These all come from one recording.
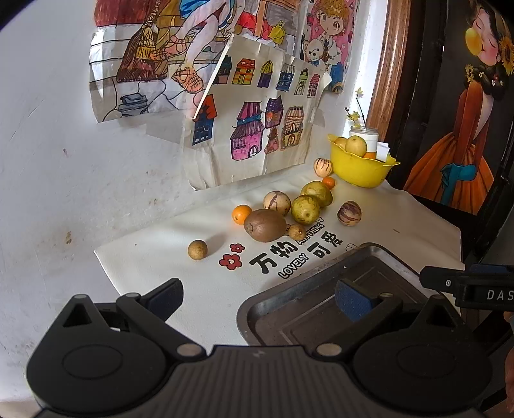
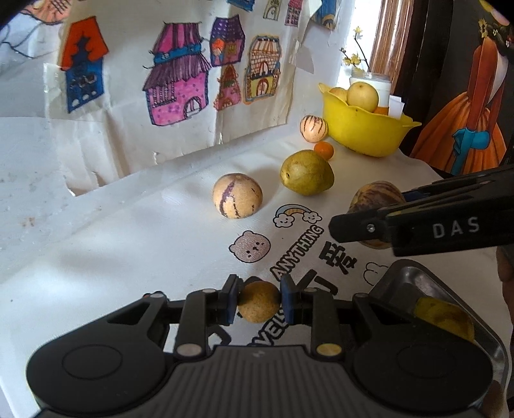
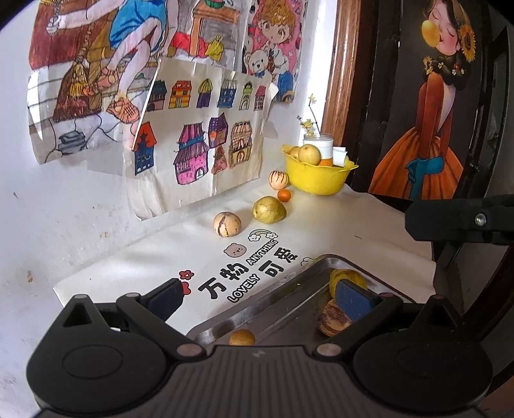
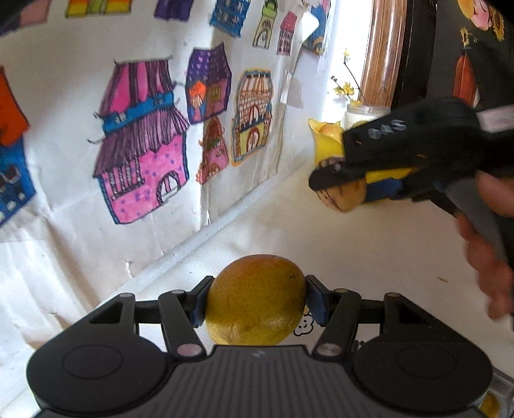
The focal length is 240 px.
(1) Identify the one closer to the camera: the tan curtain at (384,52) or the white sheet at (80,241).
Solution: white sheet
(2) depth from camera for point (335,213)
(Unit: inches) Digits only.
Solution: 13.7
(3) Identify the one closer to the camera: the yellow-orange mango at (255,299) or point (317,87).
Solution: yellow-orange mango at (255,299)
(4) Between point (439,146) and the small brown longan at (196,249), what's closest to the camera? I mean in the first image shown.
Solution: small brown longan at (196,249)
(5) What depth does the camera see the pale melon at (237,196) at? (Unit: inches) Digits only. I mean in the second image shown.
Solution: 8.8
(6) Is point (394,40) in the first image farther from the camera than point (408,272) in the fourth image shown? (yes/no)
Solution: Yes.
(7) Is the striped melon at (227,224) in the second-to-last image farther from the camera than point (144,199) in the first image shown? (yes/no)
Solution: Yes.
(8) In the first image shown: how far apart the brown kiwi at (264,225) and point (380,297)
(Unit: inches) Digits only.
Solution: 10.4
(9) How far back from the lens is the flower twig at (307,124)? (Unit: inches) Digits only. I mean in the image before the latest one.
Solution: 25.1
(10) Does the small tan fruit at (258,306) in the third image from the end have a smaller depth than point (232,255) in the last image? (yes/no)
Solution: Yes.
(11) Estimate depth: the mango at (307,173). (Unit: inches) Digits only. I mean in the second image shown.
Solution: 10.2
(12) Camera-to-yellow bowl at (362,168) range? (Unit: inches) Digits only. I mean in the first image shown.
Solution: 22.0
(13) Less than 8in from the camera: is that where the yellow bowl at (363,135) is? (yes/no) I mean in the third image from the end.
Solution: No.
